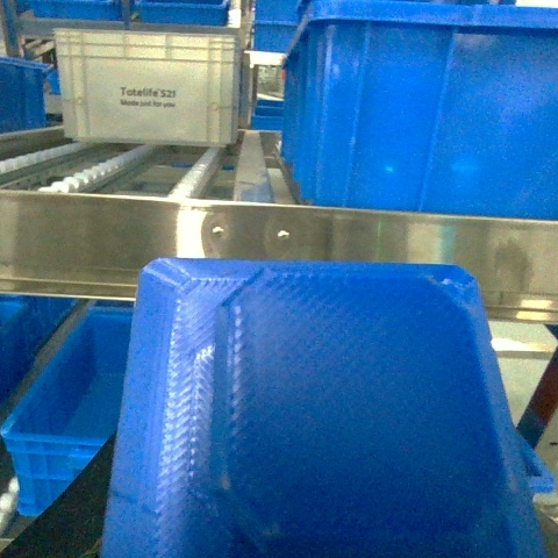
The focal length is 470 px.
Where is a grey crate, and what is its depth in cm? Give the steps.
Location: (149, 87)
Edges: (60, 85), (239, 88)
Apparent span = sqrt((239 - 60)^2 + (88 - 85)^2) = 179 px
Actual span ≈ 36.5 cm
Depth = focal length * actual span / apparent span = 470 * 36.5 / 179 = 95.8 cm
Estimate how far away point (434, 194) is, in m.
0.407
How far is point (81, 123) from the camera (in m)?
1.017
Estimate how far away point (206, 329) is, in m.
0.071
